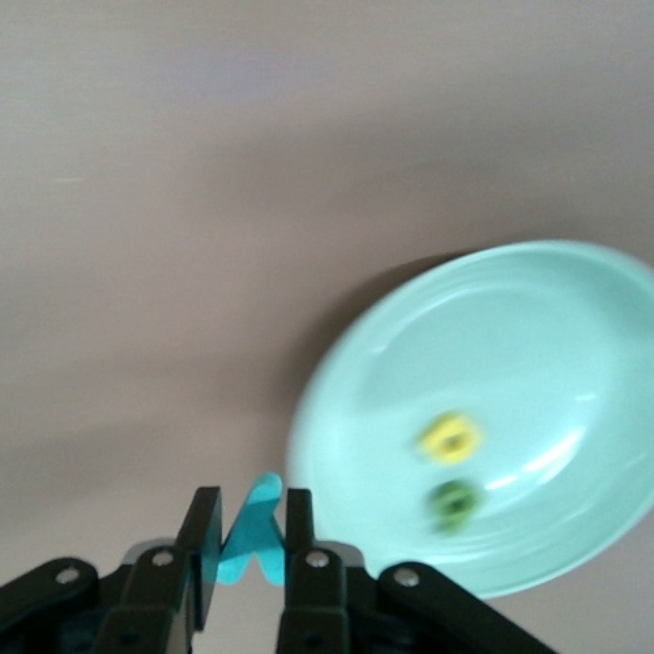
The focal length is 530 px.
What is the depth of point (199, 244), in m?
0.228
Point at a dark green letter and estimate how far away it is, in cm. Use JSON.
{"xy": [450, 503], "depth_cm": 28.7}
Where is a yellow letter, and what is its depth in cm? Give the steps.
Location: (450, 436)
Edge pixels: (431, 458), (469, 420)
Apparent span = √((469 - 431)² + (458 - 420)²) = 54 px
Real span ≈ 2.8 cm
Depth = focal length × real span / apparent span = 530 × 2.8 / 54 = 27.5 cm
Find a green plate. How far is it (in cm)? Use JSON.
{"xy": [560, 342], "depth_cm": 26.0}
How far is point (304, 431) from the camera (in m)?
0.240
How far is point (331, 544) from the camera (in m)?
0.132
